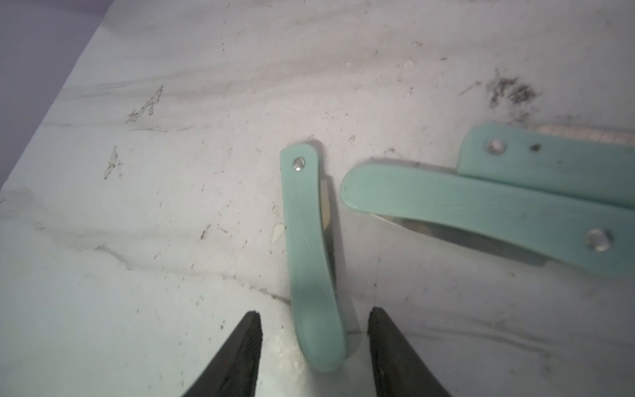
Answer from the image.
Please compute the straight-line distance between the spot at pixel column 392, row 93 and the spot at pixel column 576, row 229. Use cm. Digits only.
8.6
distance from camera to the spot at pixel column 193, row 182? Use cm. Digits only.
15.2
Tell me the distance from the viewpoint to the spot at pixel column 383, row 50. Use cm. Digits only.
12.4
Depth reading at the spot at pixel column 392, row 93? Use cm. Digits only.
11.7
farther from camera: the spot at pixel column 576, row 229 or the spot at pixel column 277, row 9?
spot at pixel column 277, row 9
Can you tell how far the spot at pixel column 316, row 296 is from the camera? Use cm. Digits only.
10.0
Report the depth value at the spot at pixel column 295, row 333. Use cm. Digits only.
10.3
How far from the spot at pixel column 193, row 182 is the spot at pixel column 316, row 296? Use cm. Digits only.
10.9
